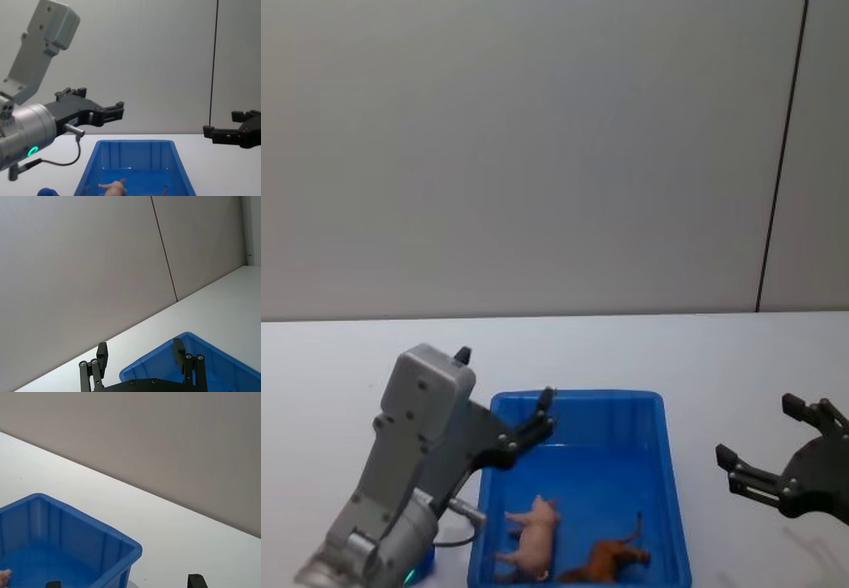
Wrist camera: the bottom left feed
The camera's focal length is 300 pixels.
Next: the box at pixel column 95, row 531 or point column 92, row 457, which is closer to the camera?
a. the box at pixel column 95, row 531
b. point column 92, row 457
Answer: a.
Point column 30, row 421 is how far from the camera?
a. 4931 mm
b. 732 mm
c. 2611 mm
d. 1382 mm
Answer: b.
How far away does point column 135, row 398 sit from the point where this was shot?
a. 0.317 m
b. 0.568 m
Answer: b.
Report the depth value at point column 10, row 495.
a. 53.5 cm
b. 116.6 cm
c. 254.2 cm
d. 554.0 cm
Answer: a.
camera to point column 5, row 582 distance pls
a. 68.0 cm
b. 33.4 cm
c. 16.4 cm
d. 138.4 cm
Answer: b.
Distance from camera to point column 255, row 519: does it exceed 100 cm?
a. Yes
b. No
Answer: b.
